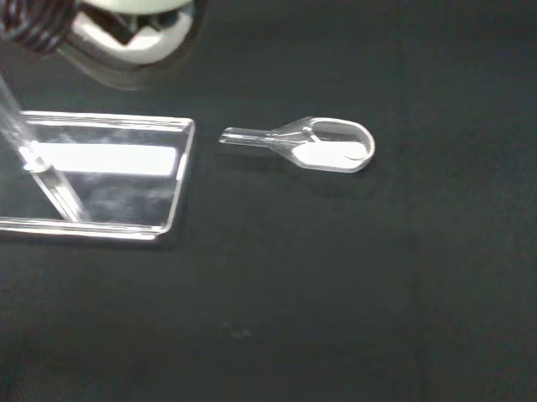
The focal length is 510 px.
What is the real-world size of the little white powder at its longest, in centimeters?
Answer: 5.1 cm
